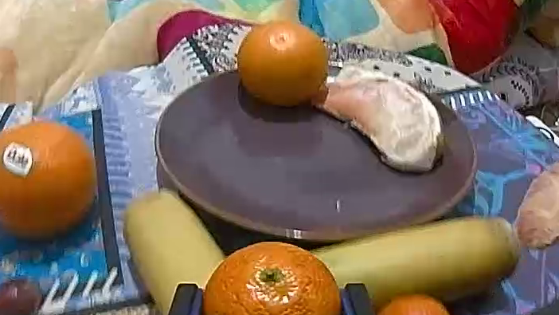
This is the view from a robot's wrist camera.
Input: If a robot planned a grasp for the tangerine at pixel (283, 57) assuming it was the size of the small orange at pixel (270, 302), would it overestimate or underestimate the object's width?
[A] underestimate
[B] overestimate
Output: A
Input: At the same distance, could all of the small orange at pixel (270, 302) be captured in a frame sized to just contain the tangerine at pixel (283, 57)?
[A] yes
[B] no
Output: A
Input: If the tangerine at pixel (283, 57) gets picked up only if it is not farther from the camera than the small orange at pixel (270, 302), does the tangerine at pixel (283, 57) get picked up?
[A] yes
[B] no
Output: B
